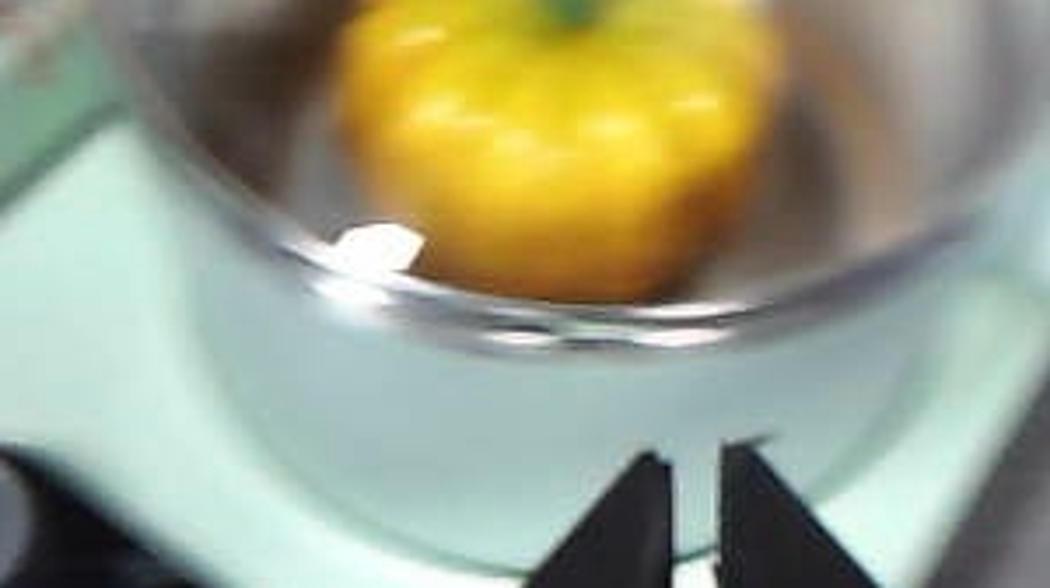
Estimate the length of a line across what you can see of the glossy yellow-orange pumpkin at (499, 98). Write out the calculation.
Actual size ≈ 7.7 cm
Edge pixels: (338, 75), (760, 136)
Size in pixels = √((760 − 338)² + (136 − 75)²) = 426 px
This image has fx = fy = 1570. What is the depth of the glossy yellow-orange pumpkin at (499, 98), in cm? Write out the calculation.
Depth = focal length × actual size / size in pixels = 1570 × 7.7 / 426 = 28.4 cm
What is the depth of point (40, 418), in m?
0.282
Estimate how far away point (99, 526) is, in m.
0.270
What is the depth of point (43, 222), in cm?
30.4
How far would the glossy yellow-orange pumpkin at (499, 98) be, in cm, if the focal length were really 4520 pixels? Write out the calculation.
Depth = focal length × actual size / size in pixels = 4520 × 7.7 / 426 = 81.7 cm
